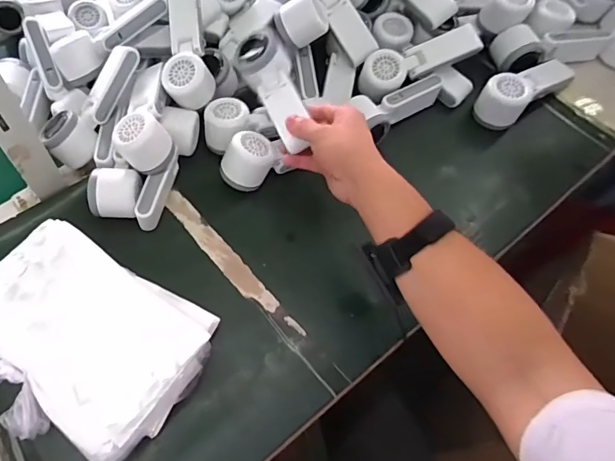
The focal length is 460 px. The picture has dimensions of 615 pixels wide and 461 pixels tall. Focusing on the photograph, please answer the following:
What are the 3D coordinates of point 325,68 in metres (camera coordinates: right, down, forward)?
(0.021, -0.232, 0.693)

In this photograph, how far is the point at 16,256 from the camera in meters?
0.459

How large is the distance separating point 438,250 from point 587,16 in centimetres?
63.1

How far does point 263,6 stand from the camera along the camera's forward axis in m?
0.666

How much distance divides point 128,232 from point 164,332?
0.160 metres

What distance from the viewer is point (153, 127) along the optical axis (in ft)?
1.676

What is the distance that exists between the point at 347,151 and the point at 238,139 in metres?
0.151

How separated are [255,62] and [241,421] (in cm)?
41.1

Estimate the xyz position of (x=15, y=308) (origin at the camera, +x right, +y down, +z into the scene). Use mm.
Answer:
(-297, 79, 428)

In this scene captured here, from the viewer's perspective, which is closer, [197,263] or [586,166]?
[197,263]

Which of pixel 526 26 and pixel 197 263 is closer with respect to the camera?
pixel 197 263

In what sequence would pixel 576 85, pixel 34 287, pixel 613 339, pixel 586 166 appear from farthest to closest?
pixel 613 339 → pixel 576 85 → pixel 586 166 → pixel 34 287

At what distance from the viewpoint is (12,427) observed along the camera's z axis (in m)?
0.418

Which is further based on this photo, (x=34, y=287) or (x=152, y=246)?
(x=152, y=246)

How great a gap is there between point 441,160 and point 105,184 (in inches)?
17.00

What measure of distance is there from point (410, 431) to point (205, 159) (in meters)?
0.476

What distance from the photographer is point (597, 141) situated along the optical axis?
2.345 feet

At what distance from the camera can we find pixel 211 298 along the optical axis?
0.524 meters

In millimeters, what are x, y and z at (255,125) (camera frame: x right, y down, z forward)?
(-71, -136, 609)

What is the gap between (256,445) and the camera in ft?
1.472

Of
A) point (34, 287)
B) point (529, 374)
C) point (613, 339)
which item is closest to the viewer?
point (529, 374)

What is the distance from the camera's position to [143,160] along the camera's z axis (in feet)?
1.716

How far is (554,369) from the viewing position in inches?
14.90
